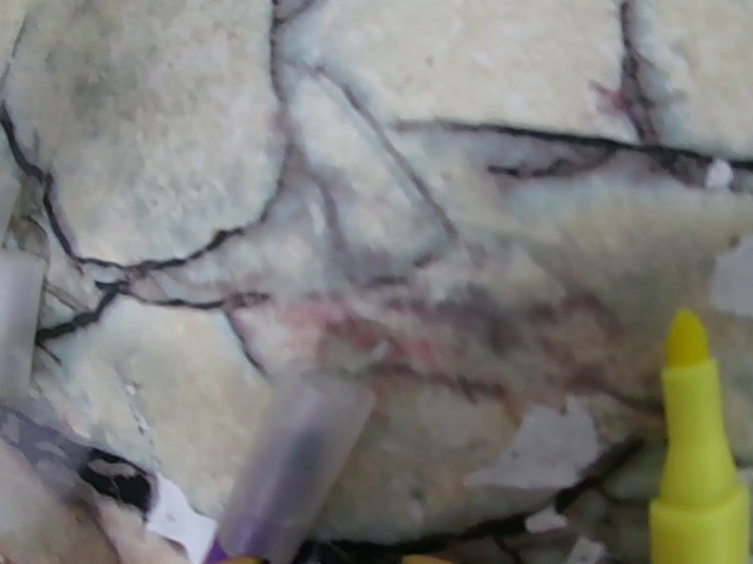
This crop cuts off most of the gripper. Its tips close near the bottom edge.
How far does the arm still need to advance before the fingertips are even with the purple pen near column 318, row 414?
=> 1.3 cm.
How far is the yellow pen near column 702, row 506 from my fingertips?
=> 5.4 cm.
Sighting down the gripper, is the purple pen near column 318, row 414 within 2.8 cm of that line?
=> Yes.
